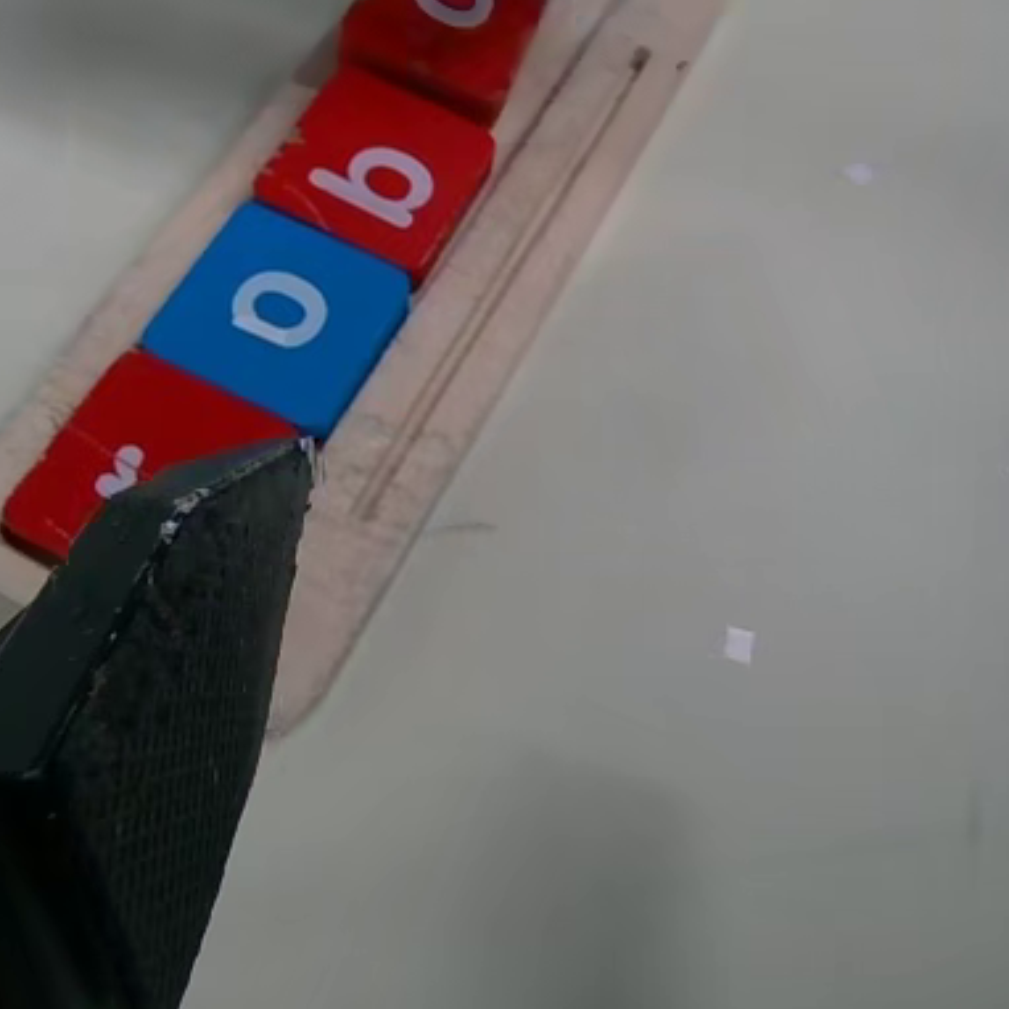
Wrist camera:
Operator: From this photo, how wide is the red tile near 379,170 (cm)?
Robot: 3
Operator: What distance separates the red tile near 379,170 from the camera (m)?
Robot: 0.18
